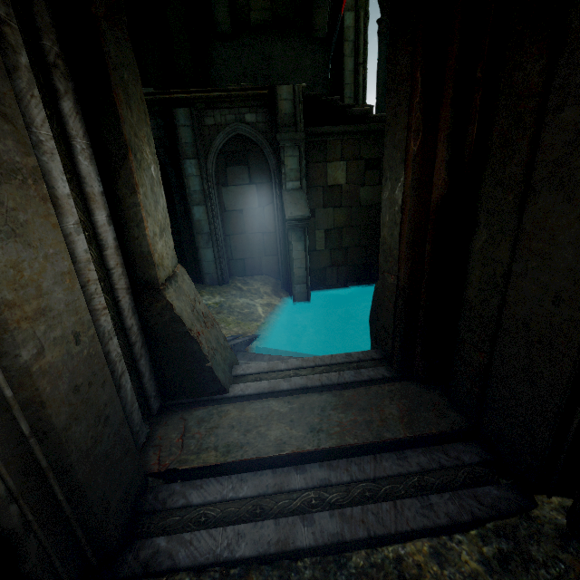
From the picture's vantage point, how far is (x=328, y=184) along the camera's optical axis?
9062 millimetres

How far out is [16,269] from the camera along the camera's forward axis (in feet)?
3.74

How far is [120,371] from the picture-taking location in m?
2.07

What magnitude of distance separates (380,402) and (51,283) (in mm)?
2449

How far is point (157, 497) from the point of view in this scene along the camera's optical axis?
6.24ft

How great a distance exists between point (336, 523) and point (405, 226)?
7.02 ft

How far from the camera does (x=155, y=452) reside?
2203mm

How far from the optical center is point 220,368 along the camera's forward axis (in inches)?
112

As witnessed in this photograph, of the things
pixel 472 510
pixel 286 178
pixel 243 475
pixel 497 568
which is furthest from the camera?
pixel 286 178

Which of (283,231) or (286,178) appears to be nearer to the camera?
(286,178)

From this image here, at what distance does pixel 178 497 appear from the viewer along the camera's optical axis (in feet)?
6.22

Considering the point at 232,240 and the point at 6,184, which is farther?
the point at 232,240

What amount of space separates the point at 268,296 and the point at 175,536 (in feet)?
25.8

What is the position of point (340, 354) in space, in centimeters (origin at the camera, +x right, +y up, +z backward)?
(57, -73, -328)

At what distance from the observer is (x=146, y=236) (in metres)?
2.25

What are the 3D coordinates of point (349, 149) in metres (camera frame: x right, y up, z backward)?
(1.80, 4.24, -8.78)

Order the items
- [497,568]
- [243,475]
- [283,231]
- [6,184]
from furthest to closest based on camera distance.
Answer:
1. [283,231]
2. [243,475]
3. [497,568]
4. [6,184]

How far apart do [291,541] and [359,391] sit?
133 cm

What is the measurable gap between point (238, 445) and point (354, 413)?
38.2 inches

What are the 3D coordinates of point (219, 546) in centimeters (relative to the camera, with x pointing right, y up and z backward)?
(-39, -143, -162)

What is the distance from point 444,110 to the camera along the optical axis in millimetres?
2055

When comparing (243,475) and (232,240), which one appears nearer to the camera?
(243,475)

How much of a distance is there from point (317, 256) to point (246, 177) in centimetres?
342
